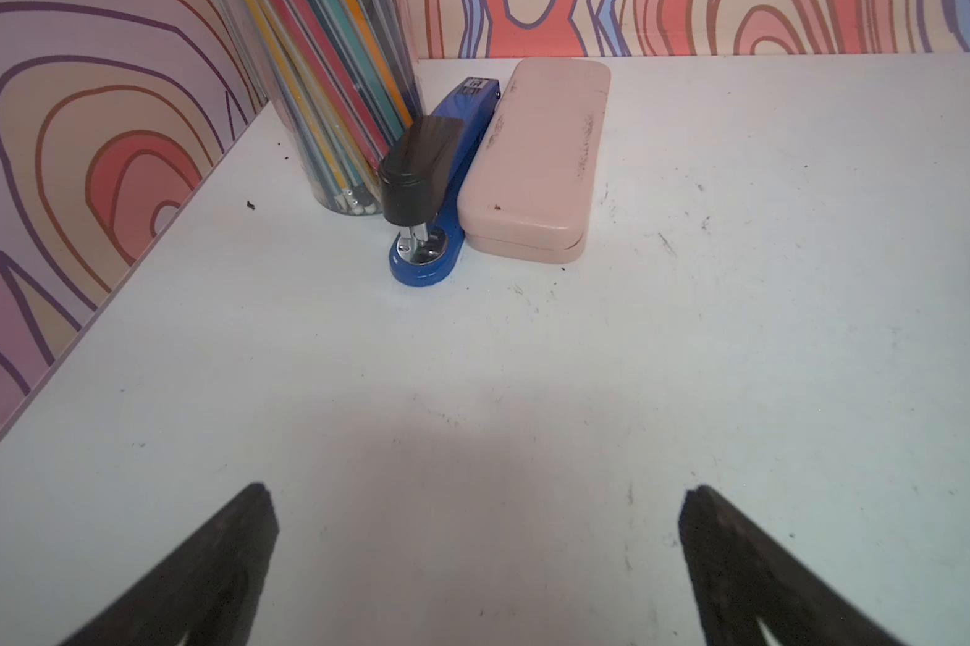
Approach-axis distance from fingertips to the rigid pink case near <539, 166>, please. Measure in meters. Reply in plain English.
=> The fingertips would draw even with the rigid pink case near <539, 166> after a forward move of 0.165 meters.
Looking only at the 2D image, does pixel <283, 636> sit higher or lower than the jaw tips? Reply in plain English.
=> Pixel <283, 636> is lower in the 2D image.
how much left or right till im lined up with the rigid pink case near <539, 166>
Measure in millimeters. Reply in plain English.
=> Relative to the jaws, the side-to-side position of the rigid pink case near <539, 166> is 36 millimeters right.
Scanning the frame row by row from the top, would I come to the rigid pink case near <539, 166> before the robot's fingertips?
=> Yes.
